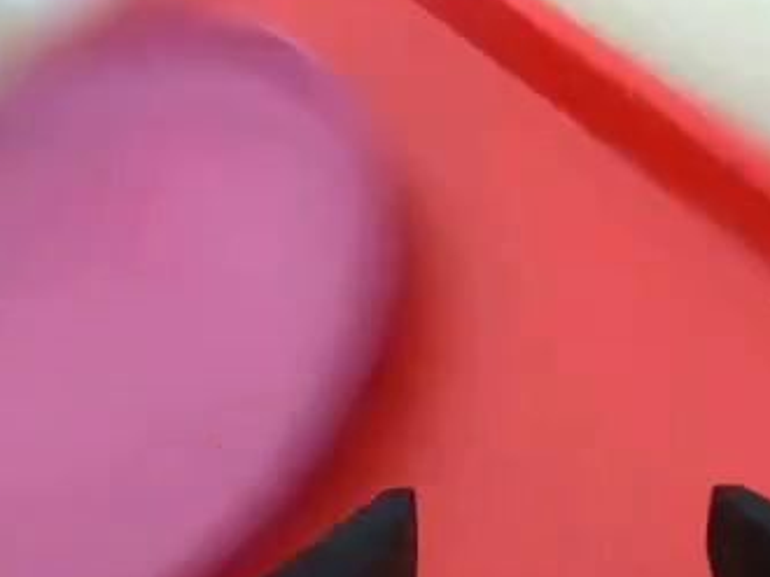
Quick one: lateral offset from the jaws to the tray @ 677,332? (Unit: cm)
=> 4.9 centimetres to the right.
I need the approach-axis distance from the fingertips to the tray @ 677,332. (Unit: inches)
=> 5.2 inches ahead.
